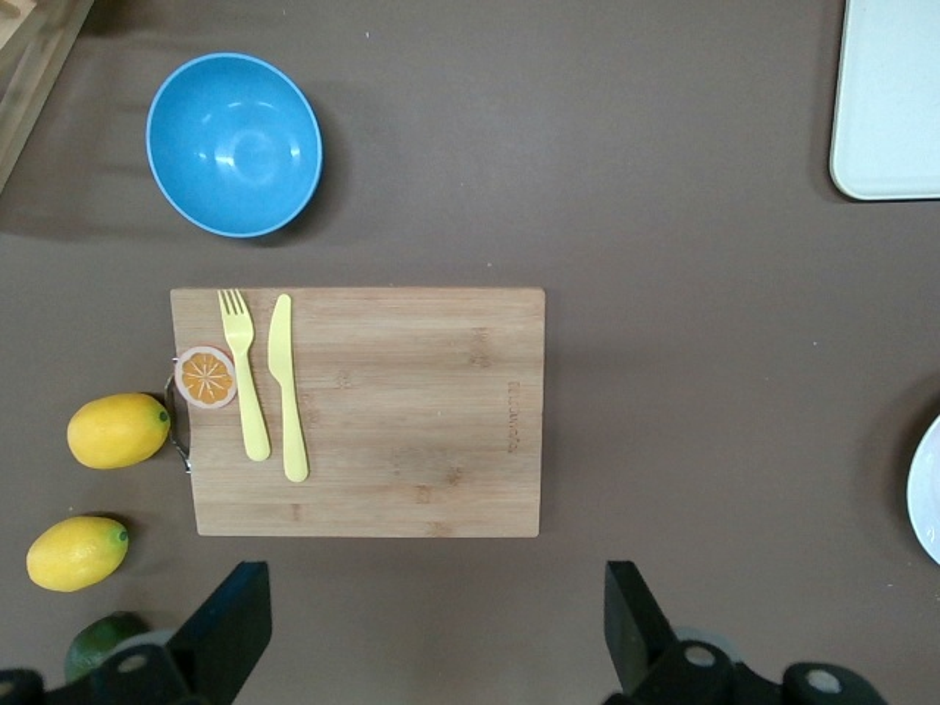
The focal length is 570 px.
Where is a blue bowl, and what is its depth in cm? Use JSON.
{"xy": [234, 144], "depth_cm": 46.9}
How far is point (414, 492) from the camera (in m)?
0.534
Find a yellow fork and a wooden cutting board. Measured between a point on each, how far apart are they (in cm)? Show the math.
Yellow fork: pixel (246, 375), depth ≈ 50.5 cm
Wooden cutting board: pixel (359, 410), depth ≈ 51.8 cm
Offset in the image plane ≈ 10.4 cm
Depth offset = 51.8 - 50.5 = 1.3 cm
Distance = √(offset in the image plane² + depth offset²) = √(10.4² + 1.3²) = 10.5 cm
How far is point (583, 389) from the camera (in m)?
0.528
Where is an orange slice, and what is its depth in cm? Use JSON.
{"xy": [207, 378], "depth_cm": 50.8}
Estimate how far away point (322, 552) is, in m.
0.561
